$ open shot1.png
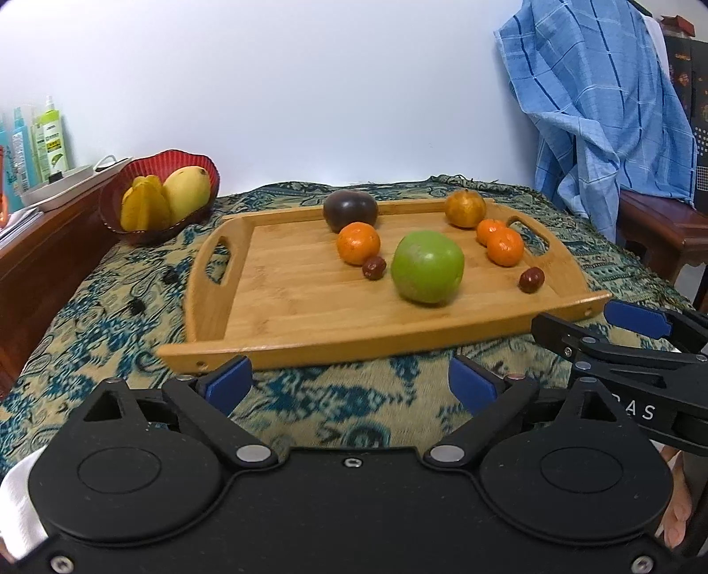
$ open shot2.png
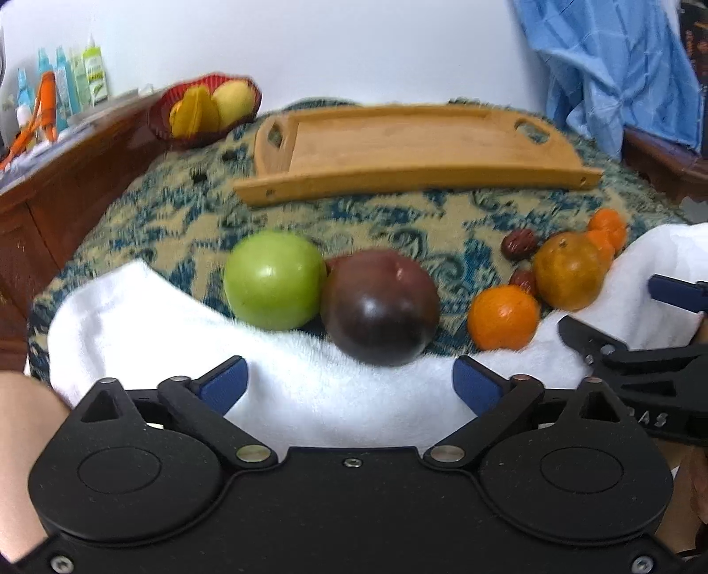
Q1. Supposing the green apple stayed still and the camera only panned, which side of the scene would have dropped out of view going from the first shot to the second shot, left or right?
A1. left

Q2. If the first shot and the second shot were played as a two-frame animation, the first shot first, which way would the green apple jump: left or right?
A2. left

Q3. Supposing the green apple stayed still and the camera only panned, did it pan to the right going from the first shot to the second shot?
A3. yes

